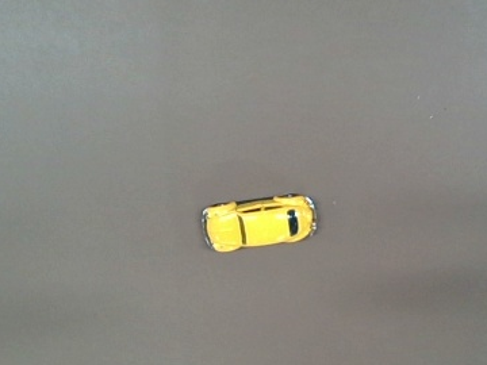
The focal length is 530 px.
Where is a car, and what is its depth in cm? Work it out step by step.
Location: (257, 226)
Opposite edges: (205, 231), (316, 214)
Apparent size = √((316 - 205)² + (231 - 214)²) = 112 px
Real size ≈ 11.1 cm
Distance = focal length · real size / apparent size = 530 · 11.1 / 112 = 52.5 cm
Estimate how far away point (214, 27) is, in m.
0.491
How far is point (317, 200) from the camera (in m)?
0.535
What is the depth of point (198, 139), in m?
0.516
